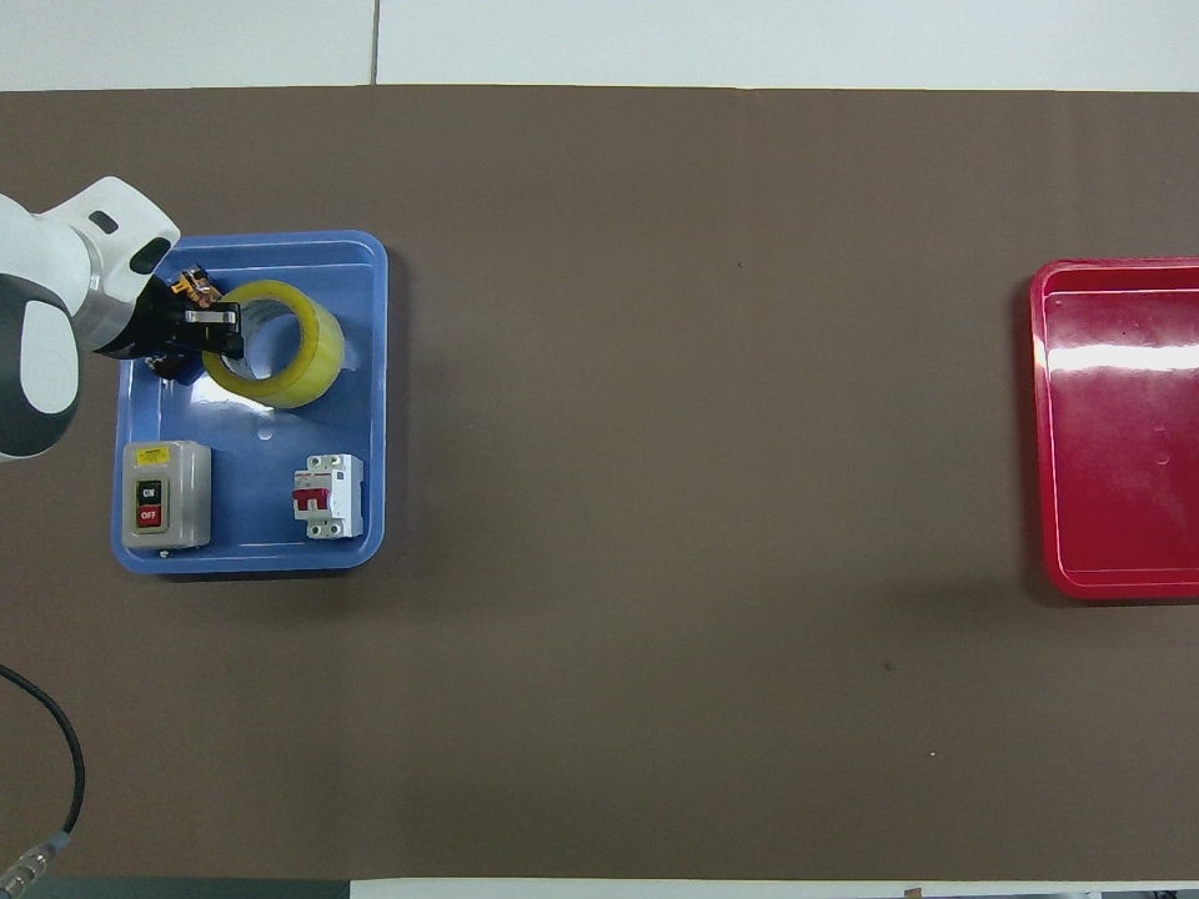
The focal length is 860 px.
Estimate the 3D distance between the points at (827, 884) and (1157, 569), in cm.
44.1
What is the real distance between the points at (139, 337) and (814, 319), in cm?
58.3
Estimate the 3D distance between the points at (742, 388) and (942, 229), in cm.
26.6
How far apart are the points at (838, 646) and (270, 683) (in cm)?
55.2
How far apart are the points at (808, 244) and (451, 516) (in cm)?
45.4
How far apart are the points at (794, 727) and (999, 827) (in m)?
0.215
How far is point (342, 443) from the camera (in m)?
0.849
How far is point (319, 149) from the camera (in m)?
0.887
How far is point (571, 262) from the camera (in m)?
0.879
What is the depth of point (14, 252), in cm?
52.1
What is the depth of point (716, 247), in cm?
88.0
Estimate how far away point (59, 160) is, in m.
0.898
